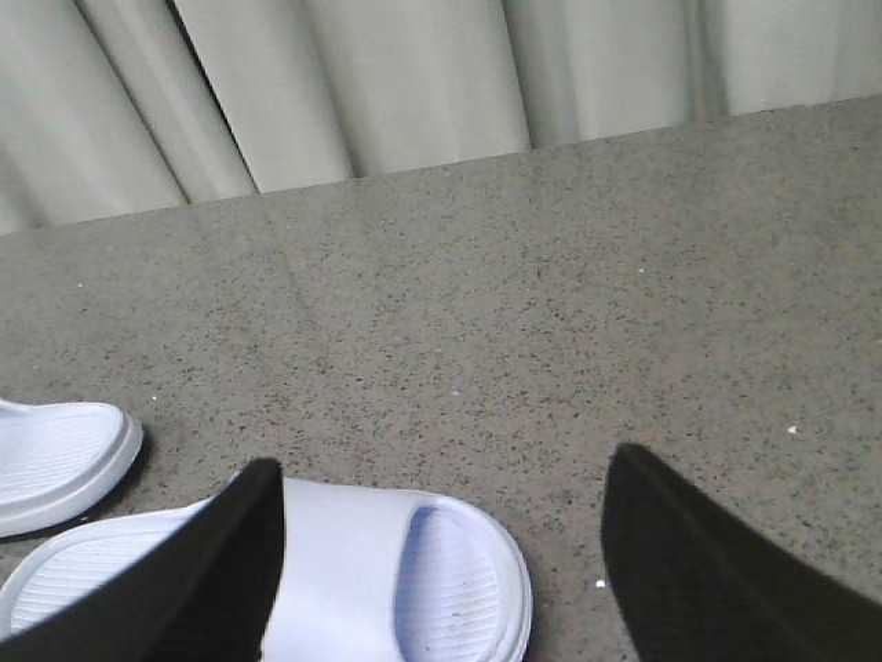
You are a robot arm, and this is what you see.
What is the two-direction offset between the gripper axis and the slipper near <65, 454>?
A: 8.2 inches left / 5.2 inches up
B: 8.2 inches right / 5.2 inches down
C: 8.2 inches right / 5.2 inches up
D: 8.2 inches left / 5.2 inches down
D: 8.2 inches left / 5.2 inches down
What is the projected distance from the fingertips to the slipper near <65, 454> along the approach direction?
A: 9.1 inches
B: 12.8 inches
A: 9.1 inches
